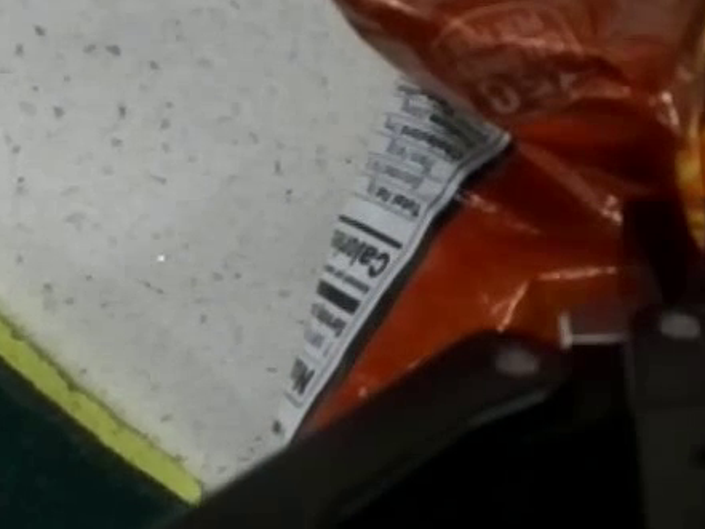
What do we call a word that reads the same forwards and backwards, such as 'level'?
A word like that is called a palindrome.
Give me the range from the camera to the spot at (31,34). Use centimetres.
About 25.6 cm
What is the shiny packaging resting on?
A pale speckled surface
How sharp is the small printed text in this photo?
It is blurry, with only a few of the larger words partly readable.
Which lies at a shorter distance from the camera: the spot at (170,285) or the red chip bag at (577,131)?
The red chip bag at (577,131)
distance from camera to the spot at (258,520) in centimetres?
About 10.1 cm
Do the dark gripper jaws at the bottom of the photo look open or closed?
It's hard to tell
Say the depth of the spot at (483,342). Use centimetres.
About 12.3 cm
